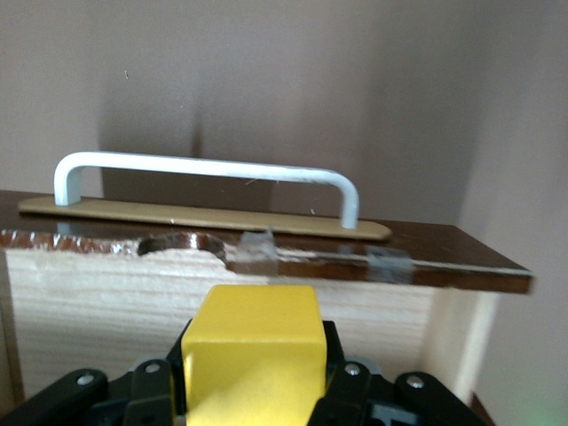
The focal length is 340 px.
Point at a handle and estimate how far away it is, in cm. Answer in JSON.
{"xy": [69, 168], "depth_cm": 18.7}
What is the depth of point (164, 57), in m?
0.306
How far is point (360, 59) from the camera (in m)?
0.302
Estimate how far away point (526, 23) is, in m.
0.290
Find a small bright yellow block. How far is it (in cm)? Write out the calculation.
Pixel: (253, 343)
Opposite edges: (183, 355), (325, 355)
Apparent size = 325 − 183 = 142 px
True size ≈ 4.9 cm
Distance from the camera = focal length × true size ÷ apparent size = 340 × 4.9 ÷ 142 = 11.7 cm
